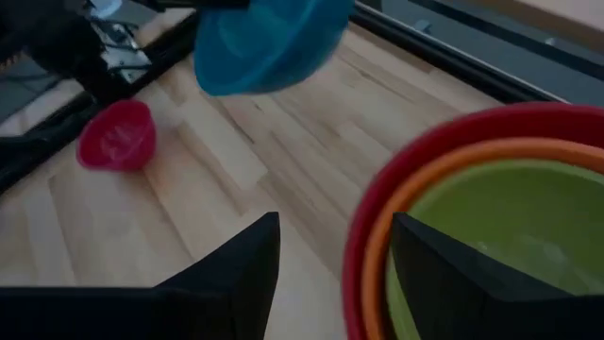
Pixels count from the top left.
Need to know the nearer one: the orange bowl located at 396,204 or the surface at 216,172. The orange bowl located at 396,204.
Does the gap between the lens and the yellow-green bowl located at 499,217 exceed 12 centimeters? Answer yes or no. Yes.
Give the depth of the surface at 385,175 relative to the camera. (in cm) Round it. Roughly 23 centimeters.
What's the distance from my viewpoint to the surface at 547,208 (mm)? Roughly 234 millimeters.
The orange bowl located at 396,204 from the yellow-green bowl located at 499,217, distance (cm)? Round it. Roughly 10 centimeters.
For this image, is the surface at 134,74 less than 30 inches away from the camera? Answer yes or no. Yes.
